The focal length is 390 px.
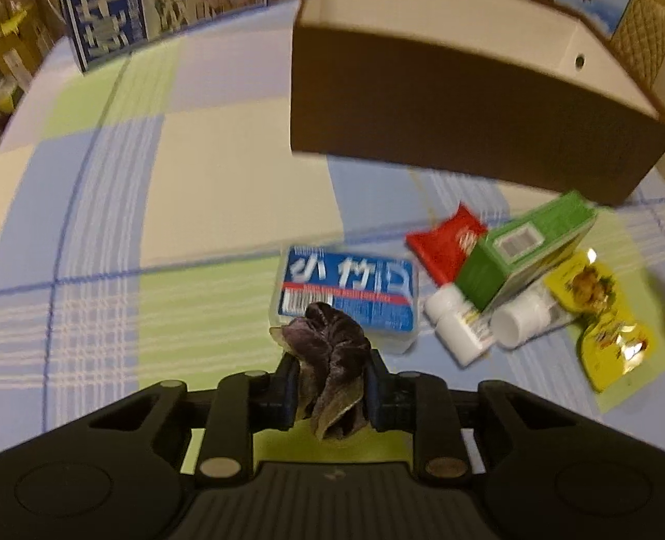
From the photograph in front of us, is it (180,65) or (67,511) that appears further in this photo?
(180,65)

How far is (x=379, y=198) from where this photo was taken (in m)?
0.292

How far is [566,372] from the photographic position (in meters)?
0.229

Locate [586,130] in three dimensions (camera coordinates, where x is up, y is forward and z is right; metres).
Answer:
(0.111, 0.248, 0.205)

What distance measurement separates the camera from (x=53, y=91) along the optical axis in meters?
0.338

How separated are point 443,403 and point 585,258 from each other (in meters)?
0.254

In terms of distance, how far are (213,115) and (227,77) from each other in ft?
0.224

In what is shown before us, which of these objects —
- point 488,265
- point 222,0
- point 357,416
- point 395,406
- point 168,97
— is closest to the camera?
point 395,406

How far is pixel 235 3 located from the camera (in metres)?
0.424

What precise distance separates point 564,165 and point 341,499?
0.331m

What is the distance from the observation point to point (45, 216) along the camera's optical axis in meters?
0.254

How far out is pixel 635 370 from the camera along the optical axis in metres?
0.230

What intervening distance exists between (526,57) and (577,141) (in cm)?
24.8

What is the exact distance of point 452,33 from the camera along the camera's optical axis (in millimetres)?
409

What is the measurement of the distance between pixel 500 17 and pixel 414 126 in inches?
10.78

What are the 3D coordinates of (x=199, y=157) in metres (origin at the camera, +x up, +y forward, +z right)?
(0.093, 0.297, -0.110)

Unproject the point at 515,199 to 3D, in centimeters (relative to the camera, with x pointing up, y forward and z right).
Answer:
(6.1, 30.7, 16.0)

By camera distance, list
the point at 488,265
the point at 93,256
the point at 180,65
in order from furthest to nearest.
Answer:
the point at 180,65 → the point at 93,256 → the point at 488,265

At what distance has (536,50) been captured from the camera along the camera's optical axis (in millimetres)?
403

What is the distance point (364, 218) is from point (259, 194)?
0.262 ft

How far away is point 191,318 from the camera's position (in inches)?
9.04

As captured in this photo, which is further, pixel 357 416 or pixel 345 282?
pixel 345 282
